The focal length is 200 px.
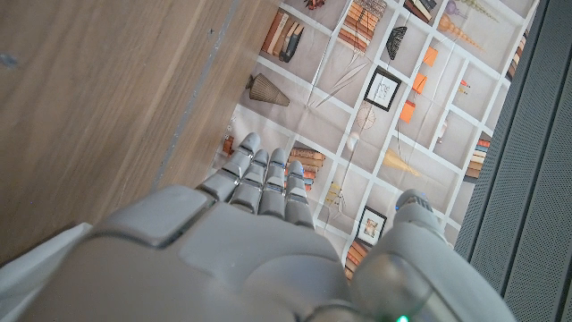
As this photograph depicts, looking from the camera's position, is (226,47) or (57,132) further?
(226,47)

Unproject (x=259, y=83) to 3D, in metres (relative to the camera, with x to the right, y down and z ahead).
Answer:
(-0.090, -0.235, 0.597)

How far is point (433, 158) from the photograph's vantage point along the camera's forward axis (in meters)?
0.697

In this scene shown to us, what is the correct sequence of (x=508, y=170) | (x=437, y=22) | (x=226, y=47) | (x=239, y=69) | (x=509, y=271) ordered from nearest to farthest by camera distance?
(x=226, y=47), (x=239, y=69), (x=437, y=22), (x=509, y=271), (x=508, y=170)

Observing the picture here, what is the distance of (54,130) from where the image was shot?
136 mm

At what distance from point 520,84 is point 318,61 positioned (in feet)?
5.541

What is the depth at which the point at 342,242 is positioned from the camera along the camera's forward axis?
66.1 centimetres

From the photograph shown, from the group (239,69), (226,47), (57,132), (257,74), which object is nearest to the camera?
(57,132)

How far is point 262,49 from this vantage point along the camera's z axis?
598mm

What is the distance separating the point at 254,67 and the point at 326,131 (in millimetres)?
286

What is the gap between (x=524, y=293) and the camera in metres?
1.055

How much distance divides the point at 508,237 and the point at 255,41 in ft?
5.564

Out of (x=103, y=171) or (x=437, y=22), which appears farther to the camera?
(x=437, y=22)

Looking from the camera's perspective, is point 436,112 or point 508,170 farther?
point 508,170

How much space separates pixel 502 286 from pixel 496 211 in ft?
1.342

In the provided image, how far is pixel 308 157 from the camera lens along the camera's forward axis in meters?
0.627

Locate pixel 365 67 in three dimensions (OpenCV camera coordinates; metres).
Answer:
(0.250, -0.304, 0.650)

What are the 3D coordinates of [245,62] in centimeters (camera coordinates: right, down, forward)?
(-11.0, -24.4, 49.5)

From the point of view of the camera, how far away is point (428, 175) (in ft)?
2.287

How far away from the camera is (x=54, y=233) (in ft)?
0.549

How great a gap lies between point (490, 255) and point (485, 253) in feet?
0.070

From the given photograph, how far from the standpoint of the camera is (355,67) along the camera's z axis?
0.645 metres
